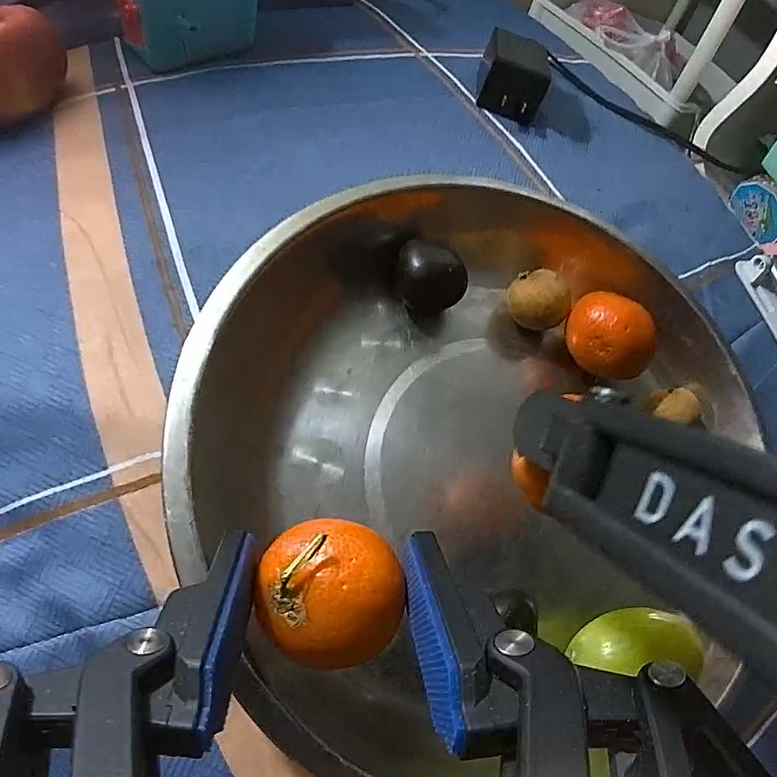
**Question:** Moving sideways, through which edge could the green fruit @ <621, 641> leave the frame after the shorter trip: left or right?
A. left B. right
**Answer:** B

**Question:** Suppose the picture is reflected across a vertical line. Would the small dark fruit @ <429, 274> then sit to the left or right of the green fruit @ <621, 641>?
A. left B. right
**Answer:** B

